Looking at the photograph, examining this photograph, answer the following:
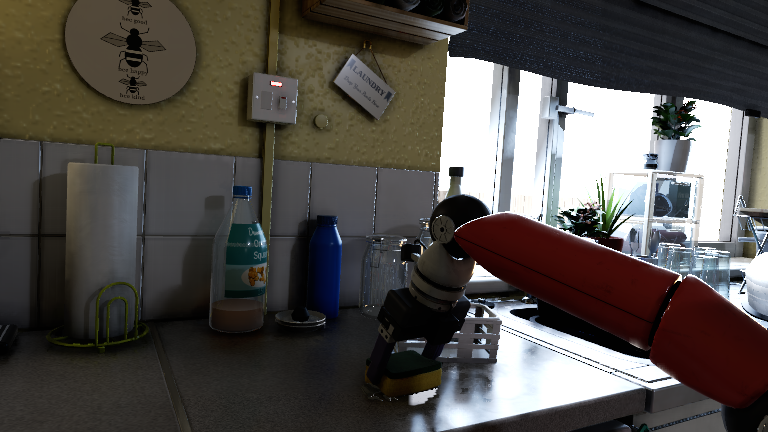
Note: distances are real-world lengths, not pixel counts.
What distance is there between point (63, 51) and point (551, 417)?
911mm

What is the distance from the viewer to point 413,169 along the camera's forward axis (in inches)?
45.87

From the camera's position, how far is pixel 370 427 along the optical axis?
22.46 inches

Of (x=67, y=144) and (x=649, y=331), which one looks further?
(x=67, y=144)

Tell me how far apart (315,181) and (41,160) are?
466mm

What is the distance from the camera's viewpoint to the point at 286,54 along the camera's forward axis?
1003mm

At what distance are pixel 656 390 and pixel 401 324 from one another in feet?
1.341

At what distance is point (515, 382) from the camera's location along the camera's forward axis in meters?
0.732

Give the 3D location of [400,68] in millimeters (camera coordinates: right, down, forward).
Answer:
(36, -323, 1128)

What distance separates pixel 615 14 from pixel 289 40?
1.007m

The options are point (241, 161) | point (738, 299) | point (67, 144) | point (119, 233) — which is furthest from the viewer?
point (738, 299)

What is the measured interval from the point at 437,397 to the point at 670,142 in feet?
4.553

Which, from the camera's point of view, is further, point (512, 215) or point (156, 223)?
point (156, 223)

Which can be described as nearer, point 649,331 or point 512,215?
point 649,331

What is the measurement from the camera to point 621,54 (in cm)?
151.6

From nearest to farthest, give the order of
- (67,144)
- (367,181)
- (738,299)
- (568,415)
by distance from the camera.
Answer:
(568,415) → (67,144) → (367,181) → (738,299)

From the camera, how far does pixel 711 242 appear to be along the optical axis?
205.4 centimetres

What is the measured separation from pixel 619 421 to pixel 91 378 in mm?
747

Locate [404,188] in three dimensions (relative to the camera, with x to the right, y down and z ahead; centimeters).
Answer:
(4.6, -6.1, 115.0)

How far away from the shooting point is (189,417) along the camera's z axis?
22.39 inches

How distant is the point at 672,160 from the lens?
1656mm

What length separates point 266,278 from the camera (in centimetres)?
100.2

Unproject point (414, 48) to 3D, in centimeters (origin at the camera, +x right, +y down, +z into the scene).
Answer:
(6.8, -37.1, 114.0)
